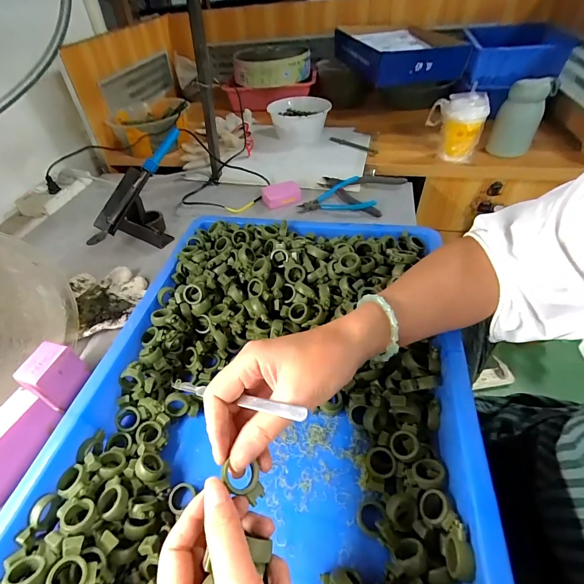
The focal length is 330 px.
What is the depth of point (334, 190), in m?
0.681
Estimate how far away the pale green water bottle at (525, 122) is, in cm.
68.8
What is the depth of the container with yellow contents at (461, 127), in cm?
71.8
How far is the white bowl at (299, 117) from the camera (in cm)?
93.2
